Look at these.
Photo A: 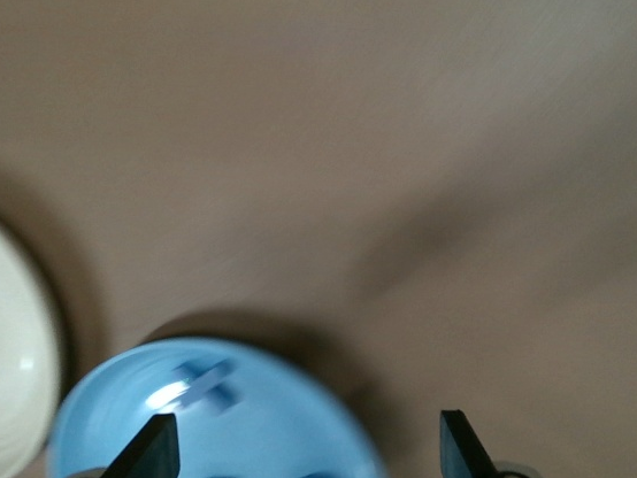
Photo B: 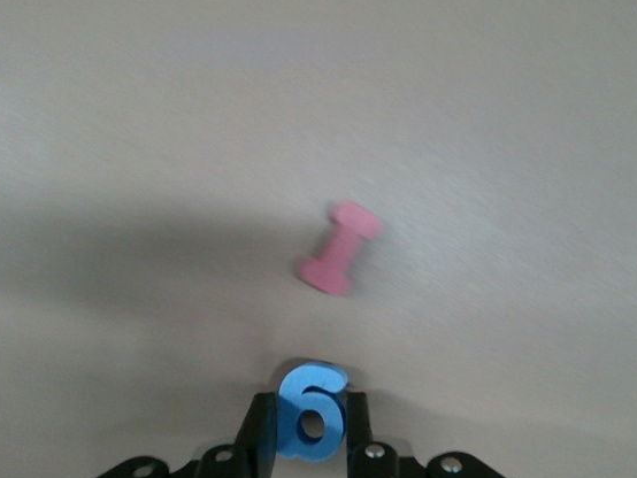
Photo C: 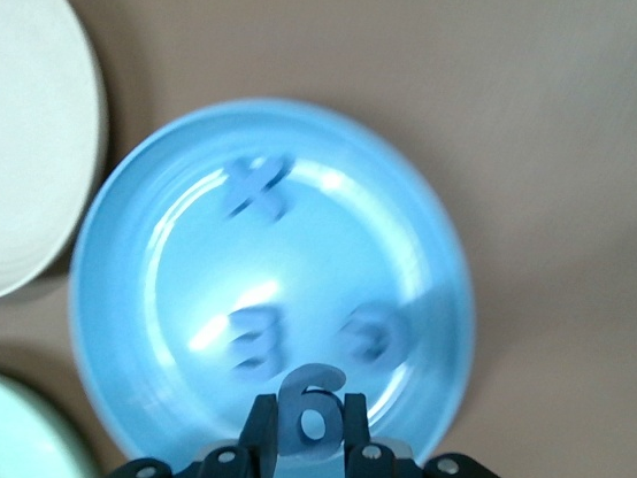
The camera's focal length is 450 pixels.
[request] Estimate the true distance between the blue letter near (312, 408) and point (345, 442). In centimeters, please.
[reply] 1.7 cm
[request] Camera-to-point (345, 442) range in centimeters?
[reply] 12.4 cm
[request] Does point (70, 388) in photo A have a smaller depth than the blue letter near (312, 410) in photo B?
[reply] No
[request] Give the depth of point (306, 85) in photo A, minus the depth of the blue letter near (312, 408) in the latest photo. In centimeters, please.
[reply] 8.4 cm
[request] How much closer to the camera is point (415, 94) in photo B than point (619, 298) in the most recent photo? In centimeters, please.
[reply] 2.6 cm
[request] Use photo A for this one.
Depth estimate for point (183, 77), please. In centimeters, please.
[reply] 23.5 cm
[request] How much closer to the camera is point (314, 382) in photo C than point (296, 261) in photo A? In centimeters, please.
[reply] 9.9 cm
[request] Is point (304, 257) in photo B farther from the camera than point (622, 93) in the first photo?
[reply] No
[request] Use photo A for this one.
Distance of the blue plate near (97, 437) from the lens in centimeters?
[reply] 26.4 cm
